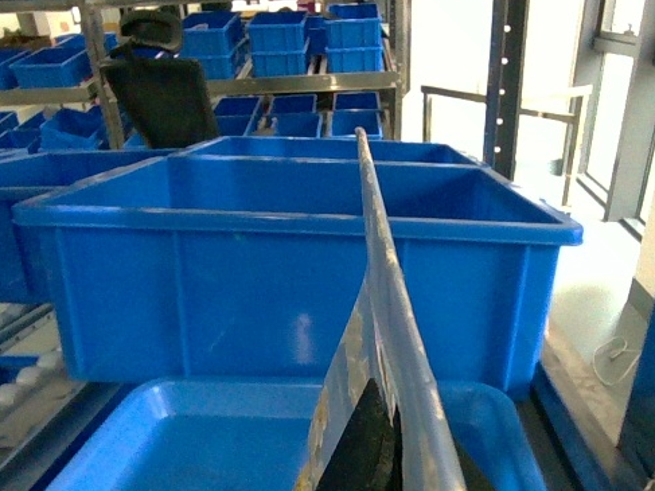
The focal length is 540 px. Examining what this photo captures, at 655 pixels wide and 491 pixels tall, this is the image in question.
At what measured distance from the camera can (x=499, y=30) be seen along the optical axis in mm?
864

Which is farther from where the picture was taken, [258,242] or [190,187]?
[190,187]

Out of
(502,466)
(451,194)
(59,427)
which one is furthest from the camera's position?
(451,194)

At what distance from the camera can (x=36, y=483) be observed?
0.41 m

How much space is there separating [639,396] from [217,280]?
33.2 centimetres

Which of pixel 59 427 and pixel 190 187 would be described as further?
pixel 190 187

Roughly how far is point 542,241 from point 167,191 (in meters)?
0.54

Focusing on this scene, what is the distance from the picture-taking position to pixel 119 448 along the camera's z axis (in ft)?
1.36

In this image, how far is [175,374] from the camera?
490 millimetres

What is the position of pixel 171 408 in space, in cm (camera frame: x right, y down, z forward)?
(-13.8, 14.5, 47.5)

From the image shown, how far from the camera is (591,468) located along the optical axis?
383mm

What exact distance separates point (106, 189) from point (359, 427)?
22.07 inches

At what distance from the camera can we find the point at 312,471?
0.568 feet

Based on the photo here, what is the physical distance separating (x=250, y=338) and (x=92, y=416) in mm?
165

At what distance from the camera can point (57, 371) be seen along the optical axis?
0.59 metres

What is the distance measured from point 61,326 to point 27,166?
27.64 inches

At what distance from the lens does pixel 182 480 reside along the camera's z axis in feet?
1.31

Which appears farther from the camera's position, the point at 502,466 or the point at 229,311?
the point at 229,311

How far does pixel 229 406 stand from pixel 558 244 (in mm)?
313

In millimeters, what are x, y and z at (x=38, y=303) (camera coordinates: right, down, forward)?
(-415, 84, 782)

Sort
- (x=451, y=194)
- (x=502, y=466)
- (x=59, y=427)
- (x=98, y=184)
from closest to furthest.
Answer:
1. (x=502, y=466)
2. (x=59, y=427)
3. (x=98, y=184)
4. (x=451, y=194)

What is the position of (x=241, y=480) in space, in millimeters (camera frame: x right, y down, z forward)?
(-64, 176, 396)

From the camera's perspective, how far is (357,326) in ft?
0.49
